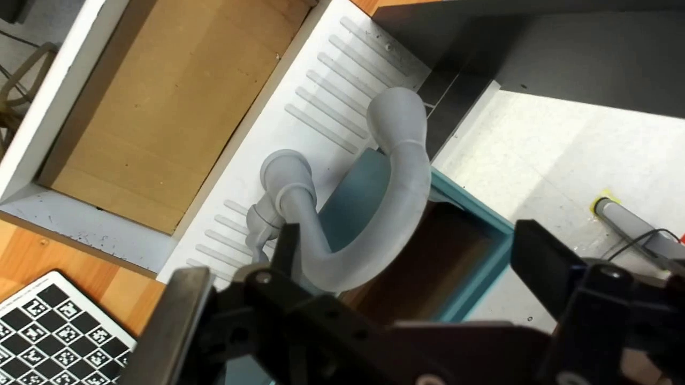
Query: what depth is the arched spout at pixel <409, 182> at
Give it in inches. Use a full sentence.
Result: The range from the camera to the arched spout at pixel <409, 182> is 8.3 inches.
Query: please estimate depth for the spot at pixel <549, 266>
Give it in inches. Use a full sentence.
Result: Measured from the camera, the spot at pixel <549, 266> is 5.3 inches away.
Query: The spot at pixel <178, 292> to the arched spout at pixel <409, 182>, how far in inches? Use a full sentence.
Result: The 3D distance between the spot at pixel <178, 292> and the arched spout at pixel <409, 182> comes to 5.4 inches.
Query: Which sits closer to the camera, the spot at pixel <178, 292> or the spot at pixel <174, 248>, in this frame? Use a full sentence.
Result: In the depth comparison of the spot at pixel <178, 292> and the spot at pixel <174, 248>, the closer one is the spot at pixel <178, 292>.
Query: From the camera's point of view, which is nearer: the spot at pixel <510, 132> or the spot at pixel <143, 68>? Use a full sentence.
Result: The nearer to the camera, of the spot at pixel <510, 132> and the spot at pixel <143, 68>, is the spot at pixel <143, 68>.
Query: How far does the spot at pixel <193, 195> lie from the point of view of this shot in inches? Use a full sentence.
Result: The spot at pixel <193, 195> is at a depth of 19.2 inches.
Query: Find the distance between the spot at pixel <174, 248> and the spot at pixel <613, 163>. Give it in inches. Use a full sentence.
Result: The real-world distance between the spot at pixel <174, 248> and the spot at pixel <613, 163> is approximately 47.2 inches.
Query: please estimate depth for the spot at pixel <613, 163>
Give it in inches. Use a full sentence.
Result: In this image, the depth of the spot at pixel <613, 163> is roughly 44.3 inches.
